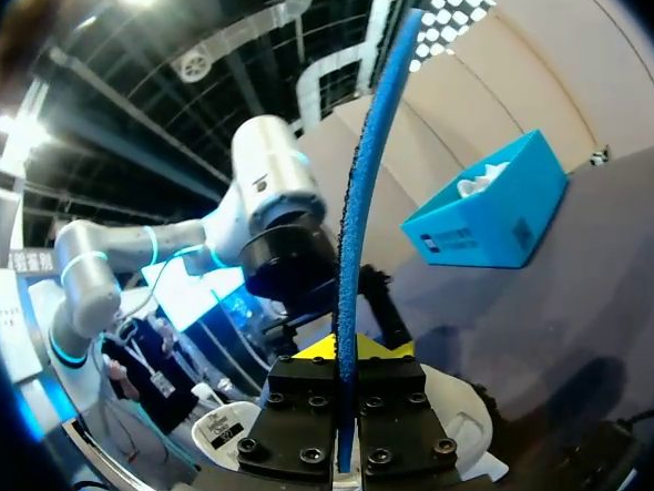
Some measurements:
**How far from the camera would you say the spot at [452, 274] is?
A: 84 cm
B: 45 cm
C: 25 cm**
B

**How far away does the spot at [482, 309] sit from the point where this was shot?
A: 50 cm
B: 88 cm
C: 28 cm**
C

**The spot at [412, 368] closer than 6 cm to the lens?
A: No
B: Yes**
A

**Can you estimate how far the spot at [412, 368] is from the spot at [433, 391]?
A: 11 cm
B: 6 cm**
B

